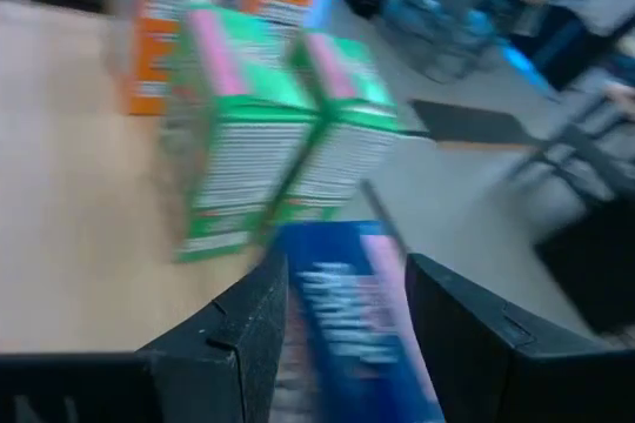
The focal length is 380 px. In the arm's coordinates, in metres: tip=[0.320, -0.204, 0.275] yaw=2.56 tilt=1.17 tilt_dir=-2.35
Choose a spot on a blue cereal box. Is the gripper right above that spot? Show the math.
Blue cereal box: at (352, 377)
Spot straight below the gripper: (342, 290)
Gap right in the picture ~ 0.002 m
Gap up in the picture ~ -0.025 m
Picture right, in the arm's axes = (cos(yaw), sin(yaw)) = (cos(2.56), sin(2.56)) = (-0.836, 0.549)
Picture up, in the arm's axes = (-sin(yaw), cos(yaw)) = (-0.549, -0.836)
Move = gap right * picture right + gap up * picture up = 0.002 * (-0.836, 0.549) + (-0.025) * (-0.549, -0.836) = (0.012, 0.022) m
Target = tip + move = (0.320, -0.204) + (0.012, 0.022) = (0.332, -0.182) m
Length of the move = sqrt(0.012**2 + 0.022**2) = 0.025 m
Lined up (within 0.02 m)? 0.025 >= 0.02, so no
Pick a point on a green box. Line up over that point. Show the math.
Green box: at (240, 118)
Spot straight below the gripper: (342, 290)
Gap right in the picture ~ -0.042 m
Gap up in the picture ~ 0.064 m
Picture right, in the arm's axes = (cos(yaw), sin(yaw)) = (cos(2.56), sin(2.56)) = (-0.836, 0.549)
Picture up, in the arm's axes = (-sin(yaw), cos(yaw)) = (-0.549, -0.836)
Move = gap right * picture right + gap up * picture up = -0.042 * (-0.836, 0.549) + 0.064 * (-0.549, -0.836) = (0.000, -0.077) m
Target = tip + move = (0.320, -0.204) + (0.000, -0.077) = (0.320, -0.281) m
Length of the move = sqrt(0.000**2 + (-0.077)**2) = 0.077 m
Lined up to begin with (within 0.02 m)? 0.077 >= 0.02, so no
